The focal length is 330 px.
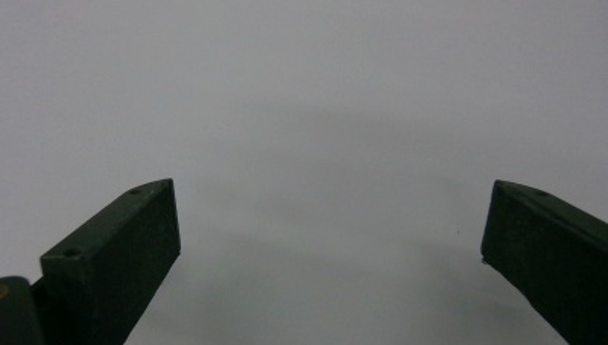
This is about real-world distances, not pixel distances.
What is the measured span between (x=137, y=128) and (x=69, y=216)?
0.148 ft

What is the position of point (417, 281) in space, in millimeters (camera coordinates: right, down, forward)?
(36, 35, 106)

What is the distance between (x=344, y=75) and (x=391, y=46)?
0.119ft

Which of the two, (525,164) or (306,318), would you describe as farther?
(525,164)

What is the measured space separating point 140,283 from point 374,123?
10.9cm

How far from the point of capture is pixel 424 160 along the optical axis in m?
0.134

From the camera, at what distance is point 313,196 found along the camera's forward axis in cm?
12.4

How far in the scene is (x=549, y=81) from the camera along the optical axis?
16.0 centimetres

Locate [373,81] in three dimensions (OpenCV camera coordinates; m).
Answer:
(0.034, -0.044, 0.161)

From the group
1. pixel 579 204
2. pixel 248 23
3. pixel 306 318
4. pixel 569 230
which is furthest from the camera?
pixel 248 23

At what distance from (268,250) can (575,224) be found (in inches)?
3.24

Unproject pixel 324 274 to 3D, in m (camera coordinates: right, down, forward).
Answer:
(0.007, 0.033, 0.108)

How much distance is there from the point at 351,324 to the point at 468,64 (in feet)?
0.460

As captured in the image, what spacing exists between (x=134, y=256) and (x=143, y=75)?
126 mm

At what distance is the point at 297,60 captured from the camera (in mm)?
171

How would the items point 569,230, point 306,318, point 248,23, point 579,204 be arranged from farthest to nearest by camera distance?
point 248,23
point 579,204
point 306,318
point 569,230

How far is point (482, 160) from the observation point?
5.26 inches

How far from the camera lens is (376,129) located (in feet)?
0.469

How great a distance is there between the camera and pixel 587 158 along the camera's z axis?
0.133m

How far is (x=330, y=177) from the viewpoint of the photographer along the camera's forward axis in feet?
0.423

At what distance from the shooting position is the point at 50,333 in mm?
54

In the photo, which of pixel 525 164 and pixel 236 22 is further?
pixel 236 22

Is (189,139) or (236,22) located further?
(236,22)
